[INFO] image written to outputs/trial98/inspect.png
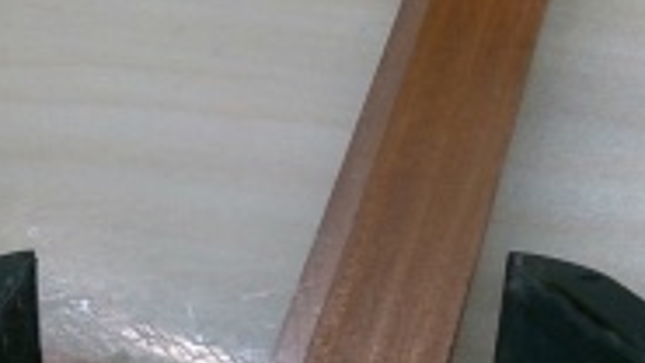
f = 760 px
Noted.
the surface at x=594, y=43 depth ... 16 cm
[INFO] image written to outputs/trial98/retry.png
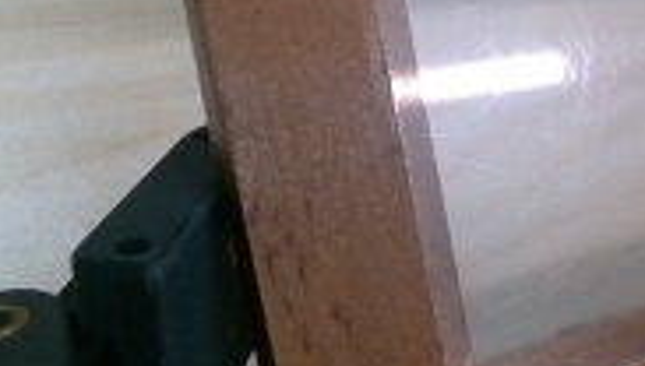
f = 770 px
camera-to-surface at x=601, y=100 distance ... 18 cm
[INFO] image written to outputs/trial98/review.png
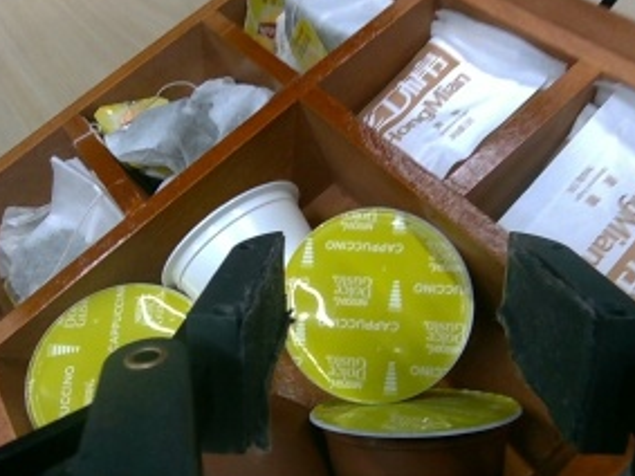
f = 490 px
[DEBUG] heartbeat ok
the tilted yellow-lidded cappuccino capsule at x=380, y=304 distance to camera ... 13 cm
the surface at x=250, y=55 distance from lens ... 17 cm
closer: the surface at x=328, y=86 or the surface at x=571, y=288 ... the surface at x=571, y=288
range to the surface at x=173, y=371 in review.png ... 6 cm
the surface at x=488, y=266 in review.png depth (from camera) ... 12 cm
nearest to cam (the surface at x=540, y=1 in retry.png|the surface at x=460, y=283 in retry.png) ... the surface at x=460, y=283 in retry.png
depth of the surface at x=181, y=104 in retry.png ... 15 cm
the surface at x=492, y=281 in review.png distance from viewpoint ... 12 cm
